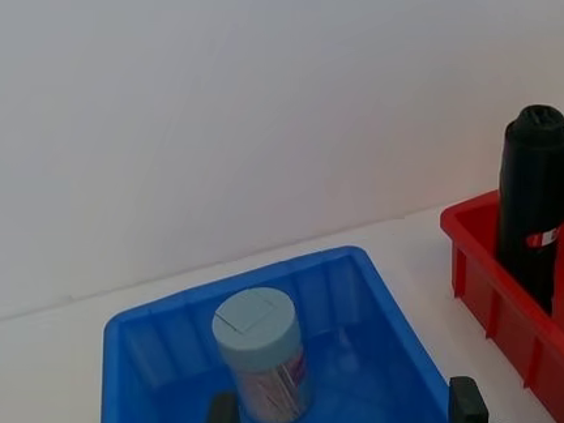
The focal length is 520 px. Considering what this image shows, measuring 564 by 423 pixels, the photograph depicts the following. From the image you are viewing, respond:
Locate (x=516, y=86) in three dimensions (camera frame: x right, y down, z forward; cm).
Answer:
(21.1, -11.2, 45.0)

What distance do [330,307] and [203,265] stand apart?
0.154 meters

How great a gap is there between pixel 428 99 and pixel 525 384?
0.800ft

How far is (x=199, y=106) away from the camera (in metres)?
0.400

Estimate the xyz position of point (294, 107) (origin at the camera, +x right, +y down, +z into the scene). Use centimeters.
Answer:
(1.0, -8.3, 41.7)

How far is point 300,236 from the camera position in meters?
0.487

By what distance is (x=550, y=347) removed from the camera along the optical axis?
0.268 metres

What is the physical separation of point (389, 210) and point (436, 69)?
0.456ft

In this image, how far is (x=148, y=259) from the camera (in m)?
0.463

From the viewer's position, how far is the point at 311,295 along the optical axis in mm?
362

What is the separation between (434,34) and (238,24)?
157 mm

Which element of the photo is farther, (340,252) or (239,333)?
(340,252)

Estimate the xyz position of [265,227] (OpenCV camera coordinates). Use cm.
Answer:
(-1.4, 1.5, 47.3)

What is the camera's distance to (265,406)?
0.308m

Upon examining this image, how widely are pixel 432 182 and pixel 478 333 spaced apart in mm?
170

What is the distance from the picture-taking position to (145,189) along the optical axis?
0.427 metres

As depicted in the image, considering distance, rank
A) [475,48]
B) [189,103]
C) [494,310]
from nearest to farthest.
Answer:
[494,310]
[189,103]
[475,48]

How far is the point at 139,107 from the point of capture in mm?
390

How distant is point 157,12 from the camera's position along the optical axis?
0.360m

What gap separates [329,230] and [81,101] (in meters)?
0.238

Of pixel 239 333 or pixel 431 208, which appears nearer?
pixel 239 333

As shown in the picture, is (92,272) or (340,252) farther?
(92,272)

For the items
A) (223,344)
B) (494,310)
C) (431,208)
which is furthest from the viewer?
(431,208)
